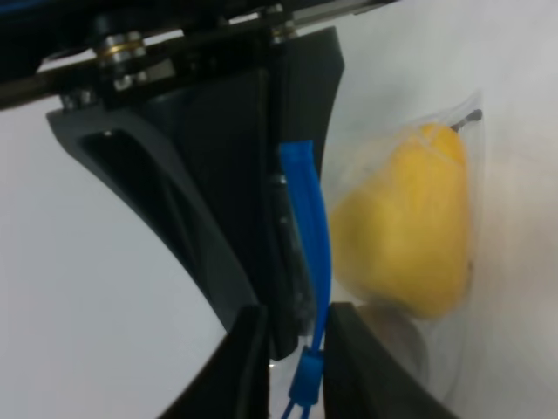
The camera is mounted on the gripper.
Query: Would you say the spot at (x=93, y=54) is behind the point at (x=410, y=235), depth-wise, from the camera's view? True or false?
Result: false
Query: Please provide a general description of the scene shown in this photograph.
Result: A dark mechanical gripper with metal fasteners extends into view over a pale, plain surface. Beside it lies a transparent plastic bag with coloured contents, and a narrow coloured band runs along part of the gripper. The image is somewhat blurred in places.
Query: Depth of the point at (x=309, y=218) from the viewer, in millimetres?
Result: 118
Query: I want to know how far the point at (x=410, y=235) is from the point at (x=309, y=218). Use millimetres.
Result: 109
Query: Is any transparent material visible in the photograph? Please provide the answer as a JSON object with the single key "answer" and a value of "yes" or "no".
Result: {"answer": "yes"}
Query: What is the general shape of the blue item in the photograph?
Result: It is long, narrow and slightly curved.
